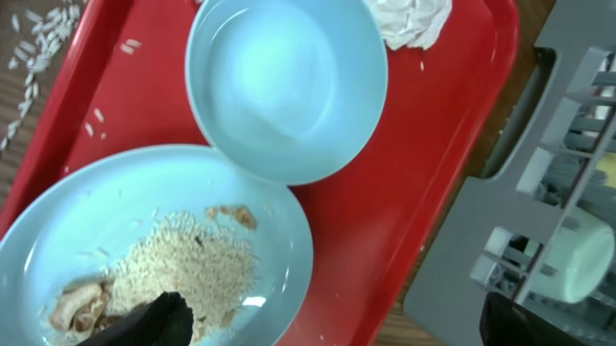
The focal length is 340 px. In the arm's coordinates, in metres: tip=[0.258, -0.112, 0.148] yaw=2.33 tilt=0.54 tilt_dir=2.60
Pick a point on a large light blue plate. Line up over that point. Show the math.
Large light blue plate: at (171, 178)
Spot straight below the gripper: (216, 175)
Offset right in the image ≈ -0.026 m
Offset up in the image ≈ 0.001 m
Image right, in the arm's axes = (cos(yaw), sin(yaw)) = (cos(2.33), sin(2.33)) = (-0.688, 0.725)
Image up, in the arm's axes = (-sin(yaw), cos(yaw)) = (-0.725, -0.688)
Move = offset right * image right + offset up * image up = -0.026 * (-0.688, 0.725) + 0.001 * (-0.725, -0.688) = (0.017, -0.020) m
Target = tip + move = (0.258, -0.112) + (0.017, -0.020) = (0.275, -0.132) m
Distance to move = sqrt(0.017^2 + (-0.020)^2) = 0.026 m
Lined up before the move (within 0.02 m)? 0.026 >= 0.02, so no
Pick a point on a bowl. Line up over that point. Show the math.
Bowl: at (288, 58)
Spot straight below the gripper: (216, 175)
Offset right in the image ≈ 0.054 m
Offset up in the image ≈ 0.074 m
Image right, in the arm's axes = (cos(yaw), sin(yaw)) = (cos(2.33), sin(2.33)) = (-0.688, 0.725)
Image up, in the arm's axes = (-sin(yaw), cos(yaw)) = (-0.725, -0.688)
Move = offset right * image right + offset up * image up = 0.054 * (-0.688, 0.725) + 0.074 * (-0.725, -0.688) = (-0.091, -0.012) m
Target = tip + move = (0.258, -0.112) + (-0.091, -0.012) = (0.167, -0.124) m
Distance to move = sqrt((-0.091)^2 + (-0.012)^2) = 0.092 m
Lined up before the move (within 0.02 m)? 0.092 >= 0.02, so no
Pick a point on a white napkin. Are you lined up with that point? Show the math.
White napkin: at (411, 19)
Spot straight below the gripper: (216, 175)
Offset right in the image ≈ 0.146 m
Offset up in the image ≈ 0.104 m
Image right, in the arm's axes = (cos(yaw), sin(yaw)) = (cos(2.33), sin(2.33)) = (-0.688, 0.725)
Image up, in the arm's axes = (-sin(yaw), cos(yaw)) = (-0.725, -0.688)
Move = offset right * image right + offset up * image up = 0.146 * (-0.688, 0.725) + 0.104 * (-0.725, -0.688) = (-0.176, 0.034) m
Target = tip + move = (0.258, -0.112) + (-0.176, 0.034) = (0.082, -0.078) m
Distance to move = sqrt((-0.176)^2 + 0.034^2) = 0.179 m
Lined up (within 0.02 m)? 0.179 >= 0.02, so no
